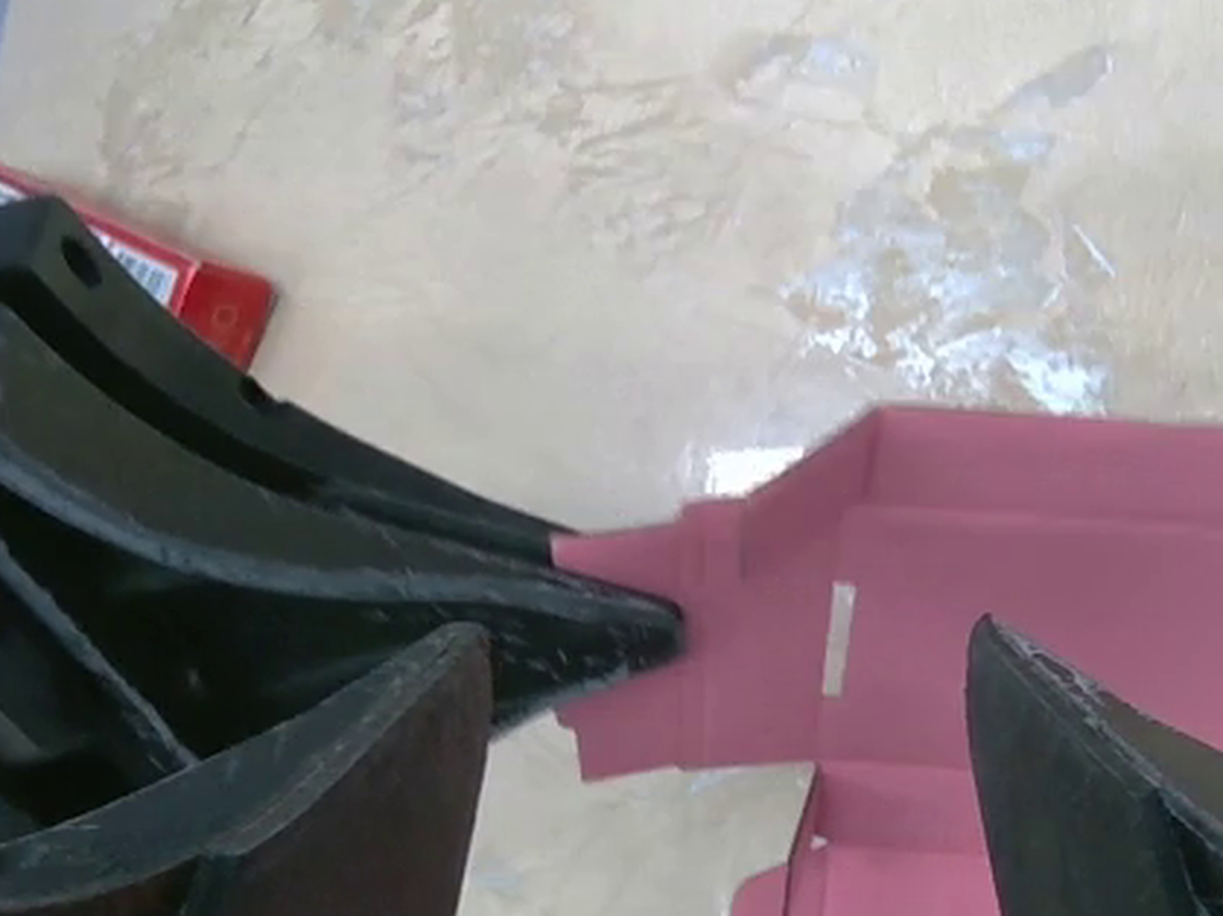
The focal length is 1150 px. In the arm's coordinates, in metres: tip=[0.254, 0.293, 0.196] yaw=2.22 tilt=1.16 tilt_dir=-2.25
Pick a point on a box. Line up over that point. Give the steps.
Box: pixel (226, 304)
Where the gripper would land: (937, 688)
Error right in the image ≈ -0.303 m
Error up in the image ≈ 0.161 m
Image right, in the arm's axes = (cos(yaw), sin(yaw)) = (cos(2.22), sin(2.22)) = (-0.605, 0.797)
Image up, in the arm's axes = (-sin(yaw), cos(yaw)) = (-0.797, -0.605)
Move = error right × image right + error up × image up = -0.303 × (-0.605, 0.797) + 0.161 × (-0.797, -0.605) = (0.055, -0.339) m
Goal = tip + move = (0.254, 0.293) + (0.055, -0.339) = (0.309, -0.046) m
Length of the move = √(0.055² + (-0.339)²) = 0.343 m
Lined up before moving (within 0.02 m)? 0.343 ≥ 0.02, so no
